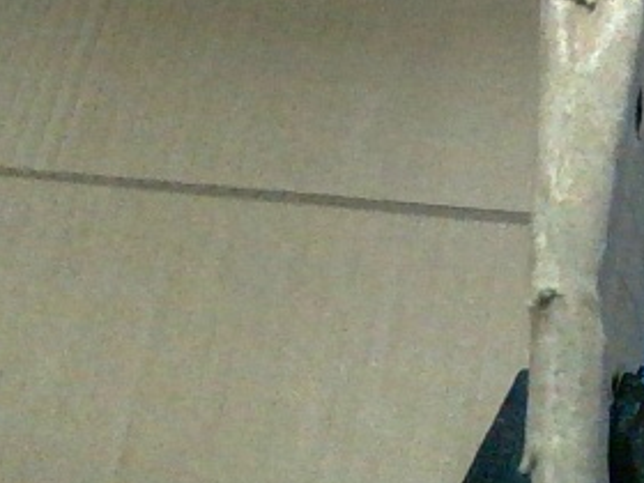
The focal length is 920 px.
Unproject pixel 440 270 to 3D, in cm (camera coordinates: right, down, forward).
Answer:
(3.3, 0.8, 26.1)

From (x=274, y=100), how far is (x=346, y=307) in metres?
0.073

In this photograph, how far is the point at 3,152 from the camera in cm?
32.6

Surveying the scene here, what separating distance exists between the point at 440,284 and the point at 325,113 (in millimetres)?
67

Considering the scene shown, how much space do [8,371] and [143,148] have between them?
0.078 meters

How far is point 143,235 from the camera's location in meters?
0.297

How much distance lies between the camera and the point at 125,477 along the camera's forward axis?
0.276m

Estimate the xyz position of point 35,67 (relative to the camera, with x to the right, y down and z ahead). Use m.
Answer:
(-0.096, -0.060, 0.333)

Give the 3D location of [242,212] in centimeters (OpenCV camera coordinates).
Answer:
(-2.3, -0.9, 28.7)

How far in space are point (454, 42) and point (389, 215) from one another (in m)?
0.058

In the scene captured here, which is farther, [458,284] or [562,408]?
[458,284]

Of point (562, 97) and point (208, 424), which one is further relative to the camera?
point (208, 424)

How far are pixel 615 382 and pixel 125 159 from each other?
24.4 cm

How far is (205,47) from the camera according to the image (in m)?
0.311

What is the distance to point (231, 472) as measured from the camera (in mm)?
264

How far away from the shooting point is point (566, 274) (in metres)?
0.069

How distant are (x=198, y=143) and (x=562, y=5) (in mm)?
234

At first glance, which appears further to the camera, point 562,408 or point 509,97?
point 509,97

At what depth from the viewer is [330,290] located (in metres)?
0.270

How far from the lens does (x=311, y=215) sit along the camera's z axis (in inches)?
10.99

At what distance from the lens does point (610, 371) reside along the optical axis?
8.0 cm
